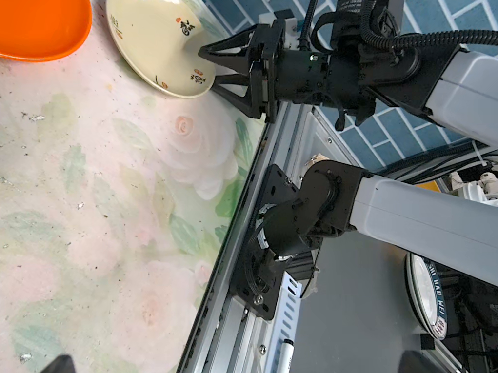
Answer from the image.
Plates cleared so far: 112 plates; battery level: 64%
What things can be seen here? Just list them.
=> Orange dish, cream plate, floral tablecloth, robot arms, round tub
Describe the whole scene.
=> A table with a pale floral covering has an orange dish and a cream plate with small flower decorations on it, and dark crumbs are scattered over the surface. Black and grey robot arms are next to the table's metal frame, with one gripper at the plate's edge. Beyond the table are a grey floor, a blue surface with a pattern of white lines, some dark cables and a round tub.
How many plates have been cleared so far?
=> 112 plates
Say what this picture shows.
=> A black and grey robot arm holds its gripper at the edge of a cream plate on a table with a floral covering.
The yellow plate at pixel (149, 29) — how much sideways and how much up or down to line up?
=> Left 10.2 centimetres / up 5.9 centimetres
